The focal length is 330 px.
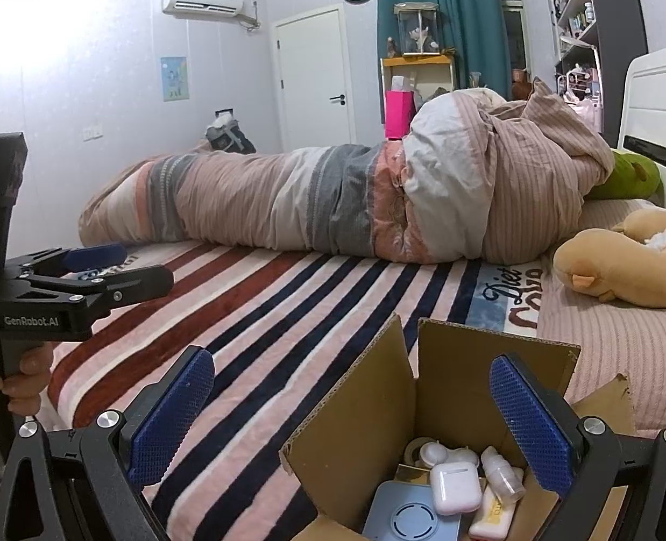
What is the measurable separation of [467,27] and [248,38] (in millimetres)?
2192

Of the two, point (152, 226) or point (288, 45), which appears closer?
point (152, 226)

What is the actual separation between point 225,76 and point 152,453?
3.406 m

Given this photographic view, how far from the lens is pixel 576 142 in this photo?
49.8 cm

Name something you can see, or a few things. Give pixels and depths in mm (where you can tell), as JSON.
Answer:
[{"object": "open cardboard box", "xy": [376, 434], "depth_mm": 241}, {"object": "tape roll", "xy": [411, 451], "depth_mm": 292}, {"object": "green plush", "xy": [628, 177], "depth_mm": 530}, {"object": "white earbud case", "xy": [451, 485], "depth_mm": 224}, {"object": "small clear bottle", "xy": [502, 473]}, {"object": "cream tube", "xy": [491, 517], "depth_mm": 204}]

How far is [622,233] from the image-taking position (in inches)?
17.81

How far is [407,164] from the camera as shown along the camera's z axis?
0.622 metres

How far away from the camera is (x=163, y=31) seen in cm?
200.2

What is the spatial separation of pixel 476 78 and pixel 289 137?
6.944 feet

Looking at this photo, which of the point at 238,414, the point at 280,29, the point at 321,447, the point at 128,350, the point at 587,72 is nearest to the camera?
the point at 321,447

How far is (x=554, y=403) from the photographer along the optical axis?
0.075 m

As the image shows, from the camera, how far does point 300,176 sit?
74.9 centimetres

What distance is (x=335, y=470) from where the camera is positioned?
0.195 metres

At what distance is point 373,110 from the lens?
9.661ft

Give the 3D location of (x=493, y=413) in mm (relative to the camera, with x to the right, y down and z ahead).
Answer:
(137, 126, 246)

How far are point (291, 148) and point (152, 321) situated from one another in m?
3.317

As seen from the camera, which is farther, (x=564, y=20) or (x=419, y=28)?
(x=419, y=28)

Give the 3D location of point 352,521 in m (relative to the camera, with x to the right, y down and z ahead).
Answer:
(0.013, 0.210, 0.218)
